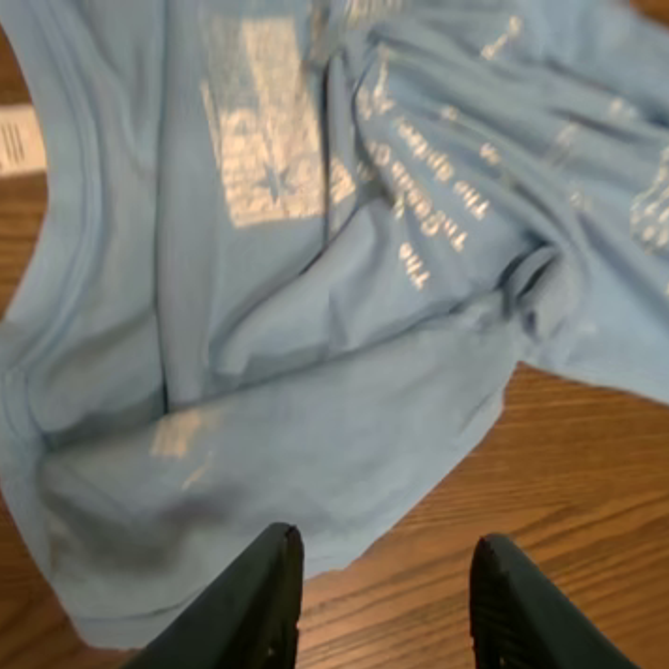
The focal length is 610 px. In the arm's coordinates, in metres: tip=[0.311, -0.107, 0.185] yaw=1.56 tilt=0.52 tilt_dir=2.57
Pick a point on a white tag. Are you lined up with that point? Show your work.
White tag: pixel (10, 147)
Spot straight below the gripper: (267, 405)
Offset right in the picture ≈ -0.103 m
Offset up in the picture ≈ 0.107 m
Picture right, in the arm's axes = (cos(yaw), sin(yaw)) = (cos(1.56), sin(1.56)) = (0.011, 1.000)
Picture up, in the arm's axes = (-sin(yaw), cos(yaw)) = (-1.000, 0.011)
Move = offset right × picture right + offset up × picture up = -0.103 × (0.011, 1.000) + 0.107 × (-1.000, 0.011) = (-0.108, -0.102) m
New position = tip + move = (0.311, -0.107) + (-0.108, -0.102) = (0.203, -0.209) m
Length of the move = √((-0.108)² + (-0.102)²) = 0.149 m
Lined up (within 0.02 m)? 0.149 ≥ 0.02, so no
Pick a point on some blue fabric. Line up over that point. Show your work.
Blue fabric: pixel (399, 196)
Spot straight below the gripper: (267, 405)
Offset right in the picture ≈ 0.062 m
Offset up in the picture ≈ 0.098 m
Picture right, in the arm's axes = (cos(yaw), sin(yaw)) = (cos(1.56), sin(1.56)) = (0.011, 1.000)
Picture up, in the arm's axes = (-sin(yaw), cos(yaw)) = (-1.000, 0.011)
Move = offset right × picture right + offset up × picture up = 0.062 × (0.011, 1.000) + 0.098 × (-1.000, 0.011) = (-0.097, 0.063) m
New position = tip + move = (0.311, -0.107) + (-0.097, 0.063) = (0.214, -0.044) m
Length of the move = √((-0.097)² + 0.063²) = 0.116 m
Already lined up (within 0.02 m)? 0.116 ≥ 0.02, so no
